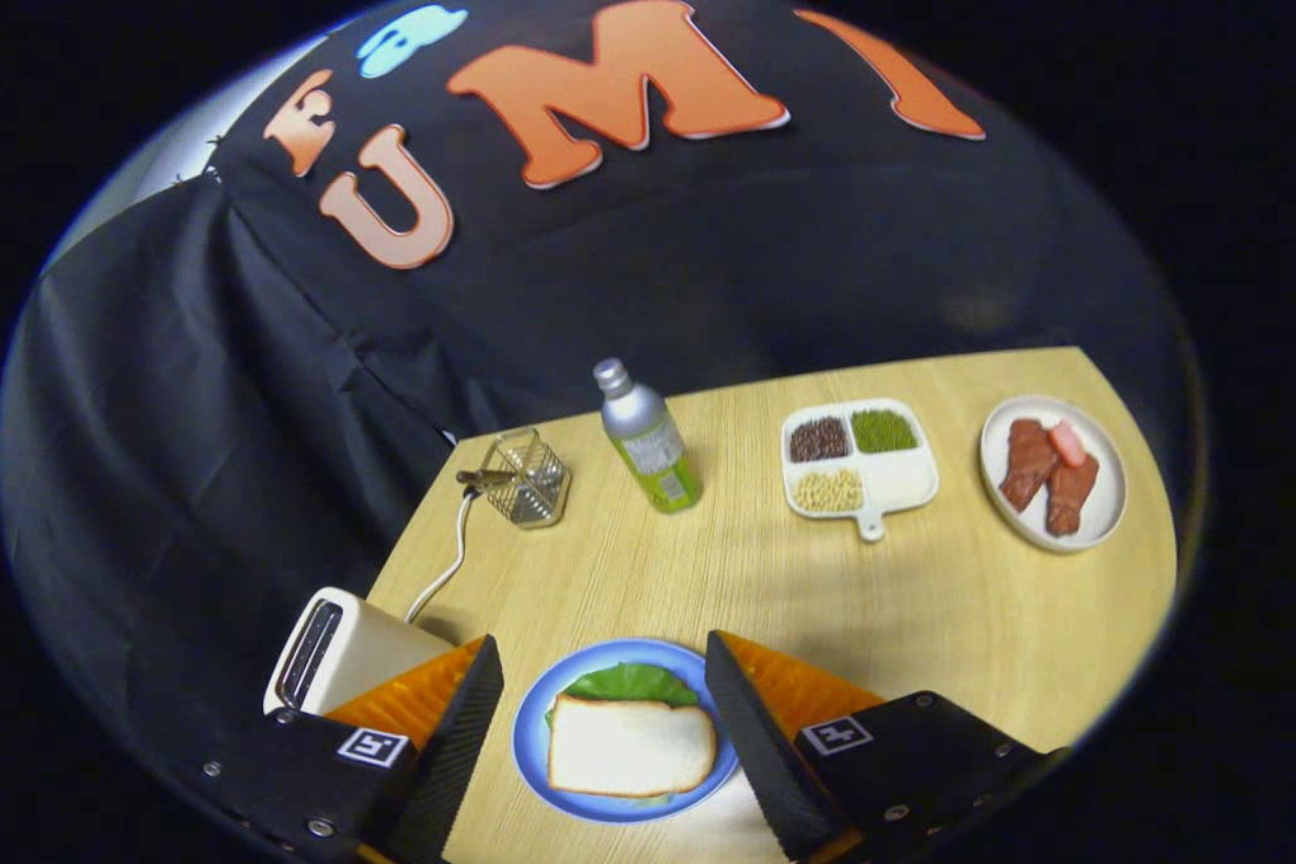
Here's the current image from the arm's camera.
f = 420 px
Q1. Could you tell me whether the small bottle would fit into a gap 3.6 cm wide?
[A] No [B] Yes
A1. A

Q2. Which one is farther, camera-wise: the plate at (668, 656) or the small bottle?
[A] the small bottle [B] the plate
A2. A

